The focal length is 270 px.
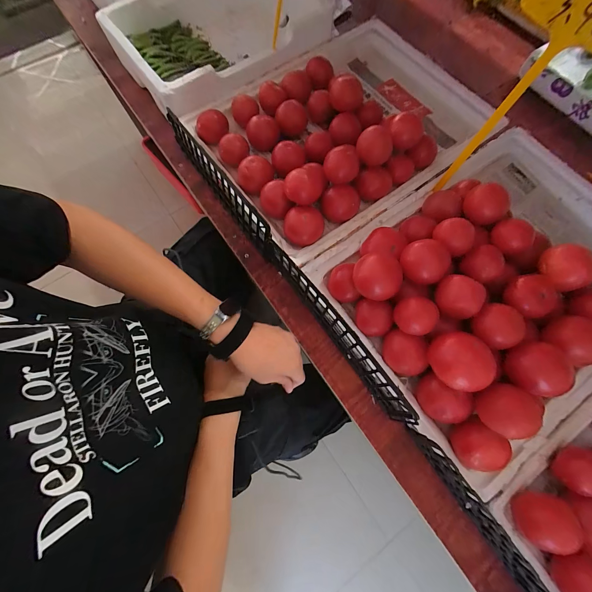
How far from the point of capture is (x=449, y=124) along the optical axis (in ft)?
2.043

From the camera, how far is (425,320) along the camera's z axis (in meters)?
0.399

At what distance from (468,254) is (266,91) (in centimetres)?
55.1

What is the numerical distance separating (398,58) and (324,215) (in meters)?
0.434

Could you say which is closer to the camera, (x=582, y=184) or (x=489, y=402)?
(x=489, y=402)

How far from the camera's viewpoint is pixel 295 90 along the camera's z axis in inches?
24.98

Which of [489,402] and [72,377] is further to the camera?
[489,402]

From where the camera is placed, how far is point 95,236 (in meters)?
0.308

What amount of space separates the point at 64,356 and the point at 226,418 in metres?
0.221

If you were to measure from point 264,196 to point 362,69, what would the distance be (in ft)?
1.454

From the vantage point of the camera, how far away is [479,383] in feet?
1.179

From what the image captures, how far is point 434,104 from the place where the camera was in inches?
24.63

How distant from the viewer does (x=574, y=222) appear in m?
0.516

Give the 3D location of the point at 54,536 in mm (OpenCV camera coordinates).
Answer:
(-157, 156, 174)

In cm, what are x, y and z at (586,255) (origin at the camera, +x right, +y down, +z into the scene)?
(43.3, -6.1, 40.0)

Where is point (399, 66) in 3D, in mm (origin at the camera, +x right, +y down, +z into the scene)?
(245, -542, 633)

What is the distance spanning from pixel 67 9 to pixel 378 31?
815mm

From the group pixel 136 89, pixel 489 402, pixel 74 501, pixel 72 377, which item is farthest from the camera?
pixel 136 89

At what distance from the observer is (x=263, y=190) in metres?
0.536

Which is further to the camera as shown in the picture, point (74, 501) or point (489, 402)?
point (489, 402)

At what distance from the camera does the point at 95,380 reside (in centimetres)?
25.4

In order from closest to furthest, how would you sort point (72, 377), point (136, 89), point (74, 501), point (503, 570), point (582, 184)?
point (74, 501) → point (72, 377) → point (503, 570) → point (582, 184) → point (136, 89)

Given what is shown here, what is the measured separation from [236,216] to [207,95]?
0.892 ft
